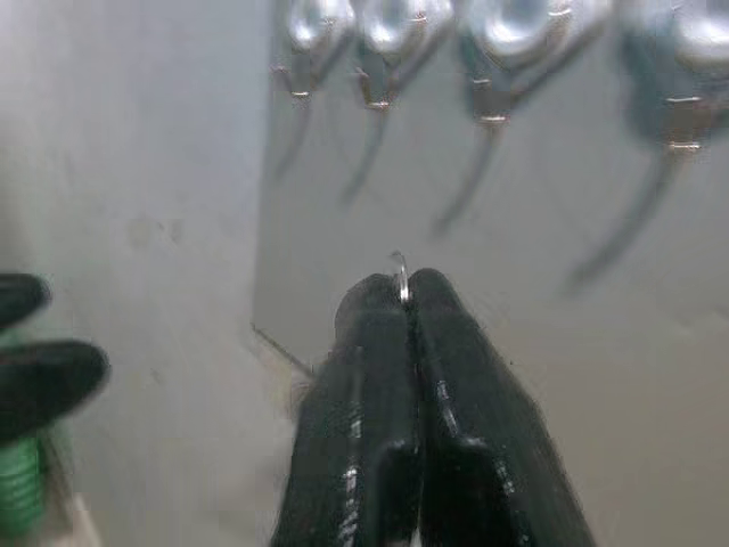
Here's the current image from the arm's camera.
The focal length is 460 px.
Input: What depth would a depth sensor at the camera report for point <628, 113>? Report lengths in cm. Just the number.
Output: 14.4
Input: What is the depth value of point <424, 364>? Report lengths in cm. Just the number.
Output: 6.8
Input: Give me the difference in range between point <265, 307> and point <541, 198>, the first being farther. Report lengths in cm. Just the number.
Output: 15.5
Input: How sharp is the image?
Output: Rather soft and blurry
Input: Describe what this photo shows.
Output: A dark, two-fingered gripper reaches toward a pale grey surface, with a small, thin, shiny piece of metal at its fingertips. A row of shiny, rounded metal pieces with narrow ends runs along the top, casting soft shadows. At the left edge there are dark rounded shapes and something green and ridged.
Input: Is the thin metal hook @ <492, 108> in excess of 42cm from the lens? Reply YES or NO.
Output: NO
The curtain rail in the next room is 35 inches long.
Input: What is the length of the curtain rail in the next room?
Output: 35 inches
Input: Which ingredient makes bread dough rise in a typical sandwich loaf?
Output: Yeast
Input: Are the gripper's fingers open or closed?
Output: The gripper's fingers are closed together.
